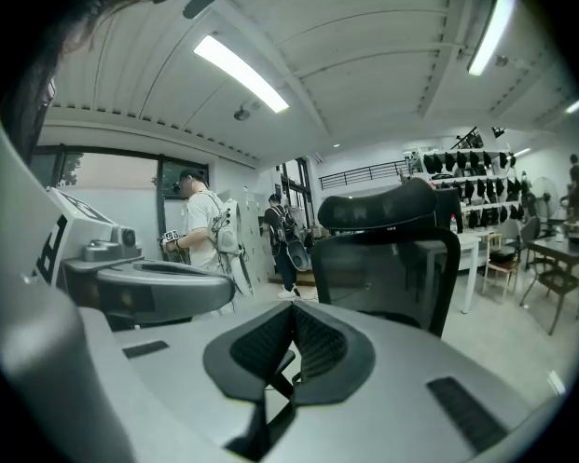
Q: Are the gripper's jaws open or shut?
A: Partly open
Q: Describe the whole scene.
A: This is a wide-angle view of a bright indoor workspace with a white ceiling and strip lights. Two people wearing gear on their backs stand at the left and centre, and a dark mesh office chair is in front. On the right are tables, more chairs and a wall rack holding rows of dark items.
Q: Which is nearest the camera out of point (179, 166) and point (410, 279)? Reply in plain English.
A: Point (410, 279), it seems.
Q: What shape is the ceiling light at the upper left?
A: It is a long, narrow rectangular strip.
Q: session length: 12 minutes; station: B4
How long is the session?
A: 12 minutes
